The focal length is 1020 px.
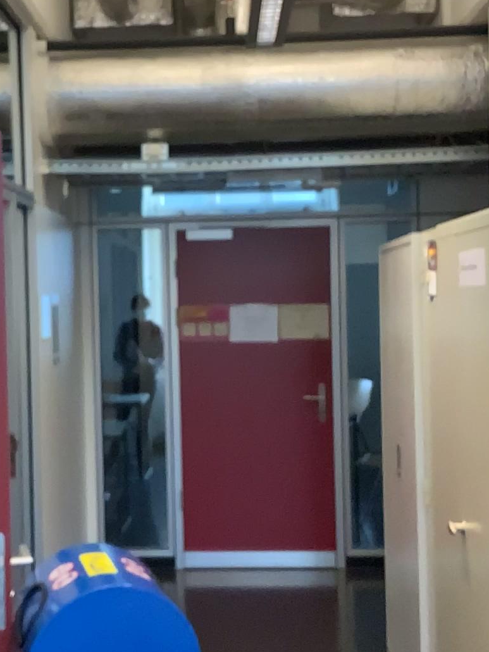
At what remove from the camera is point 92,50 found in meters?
4.88

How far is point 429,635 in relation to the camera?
12.4 feet

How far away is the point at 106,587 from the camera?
84.7 inches

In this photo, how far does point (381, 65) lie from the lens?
4864 millimetres

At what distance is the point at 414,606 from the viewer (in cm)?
396

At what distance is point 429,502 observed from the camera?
3.78 meters

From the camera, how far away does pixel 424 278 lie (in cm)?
373

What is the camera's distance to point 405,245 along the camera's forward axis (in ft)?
13.3

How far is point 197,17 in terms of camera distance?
4.95 m
